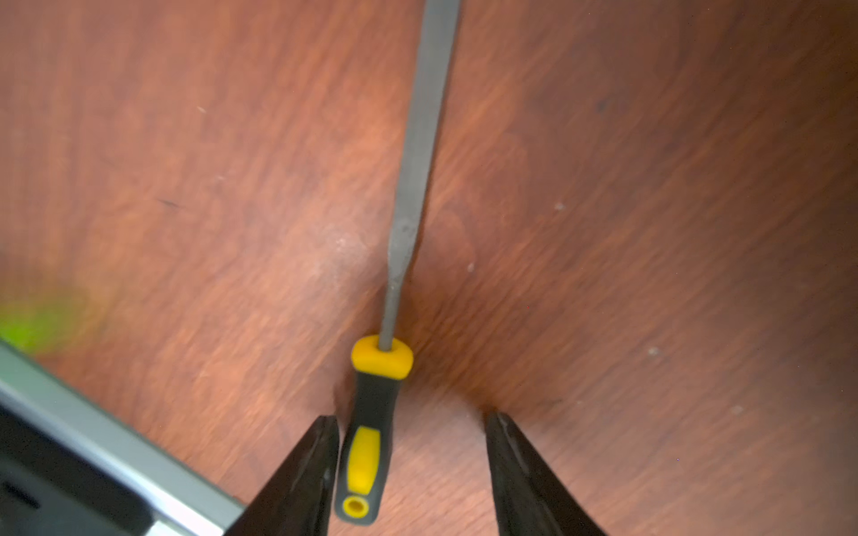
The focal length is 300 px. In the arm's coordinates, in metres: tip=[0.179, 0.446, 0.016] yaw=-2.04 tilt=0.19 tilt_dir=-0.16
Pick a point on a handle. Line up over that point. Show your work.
Handle: at (382, 369)
Going straight down, the gripper lands at: (419, 431)
Offset right in the picture ≈ -0.010 m
Offset up in the picture ≈ 0.026 m
Picture right, in the arm's axes = (cos(yaw), sin(yaw)) = (cos(-2.04), sin(-2.04)) = (-0.452, -0.892)
Picture up, in the arm's axes = (-sin(yaw), cos(yaw)) = (0.892, -0.452)
Move = offset right × picture right + offset up × picture up = -0.010 × (-0.452, -0.892) + 0.026 × (0.892, -0.452) = (0.028, -0.003) m
Target = tip + move = (0.179, 0.446) + (0.028, -0.003) = (0.207, 0.443) m
Length of the move = √(0.028² + (-0.003)²) = 0.028 m
Lined up before moving (within 0.02 m)? 0.028 ≥ 0.02, so no
